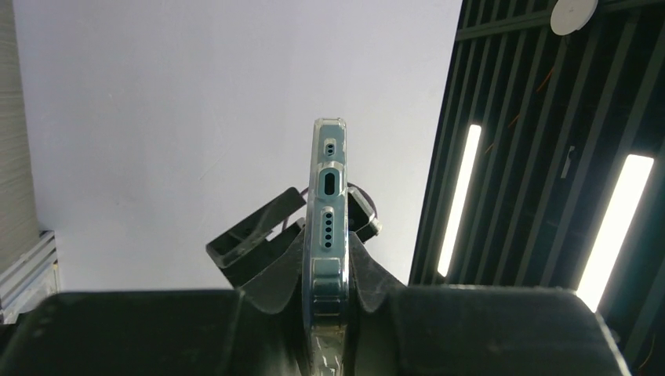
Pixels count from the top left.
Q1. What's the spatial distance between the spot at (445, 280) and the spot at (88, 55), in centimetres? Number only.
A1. 265.9

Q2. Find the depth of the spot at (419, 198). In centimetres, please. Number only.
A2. 98.2

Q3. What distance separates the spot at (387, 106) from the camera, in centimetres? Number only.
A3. 87.0

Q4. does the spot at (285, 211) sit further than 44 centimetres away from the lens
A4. no

